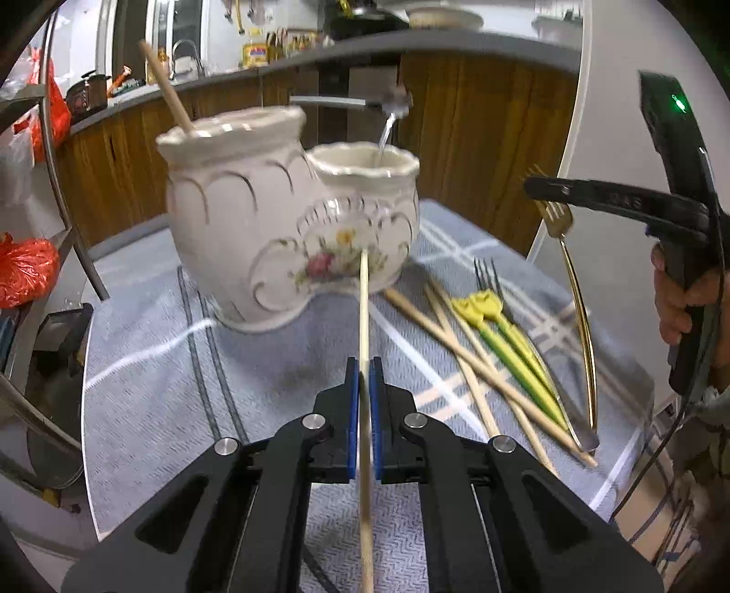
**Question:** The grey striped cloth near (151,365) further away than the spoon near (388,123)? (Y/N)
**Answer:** N

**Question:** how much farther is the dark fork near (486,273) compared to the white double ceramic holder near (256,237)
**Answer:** 12 cm

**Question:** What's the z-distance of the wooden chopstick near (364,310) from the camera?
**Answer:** 15 cm

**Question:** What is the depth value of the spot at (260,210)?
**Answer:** 12 cm

